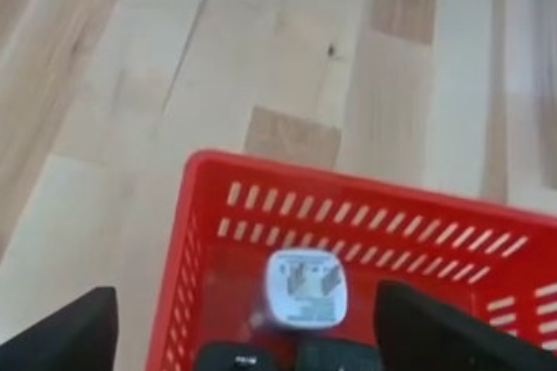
Check whether the width of the white plug block @ (x=304, y=291) is under 48 millimeters. yes
Distance of the red tray @ (x=529, y=265) from the lens in millimetres? Answer in a sentence. I'd estimate 208 millimeters.
